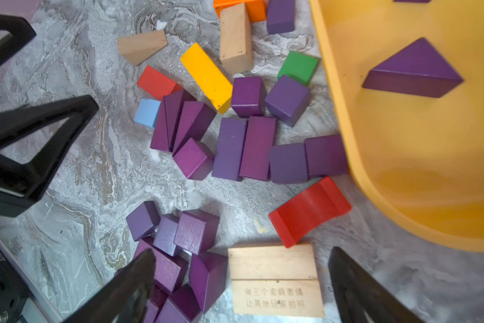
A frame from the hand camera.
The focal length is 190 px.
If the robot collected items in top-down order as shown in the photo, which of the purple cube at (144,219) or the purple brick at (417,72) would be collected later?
the purple cube
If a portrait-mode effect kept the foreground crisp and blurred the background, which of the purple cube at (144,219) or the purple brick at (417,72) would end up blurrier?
the purple cube
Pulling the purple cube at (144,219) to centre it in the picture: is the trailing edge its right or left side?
left
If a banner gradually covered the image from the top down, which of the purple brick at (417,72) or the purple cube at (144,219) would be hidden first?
the purple brick
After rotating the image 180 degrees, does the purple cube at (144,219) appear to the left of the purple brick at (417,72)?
no
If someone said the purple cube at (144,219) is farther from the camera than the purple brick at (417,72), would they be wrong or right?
right
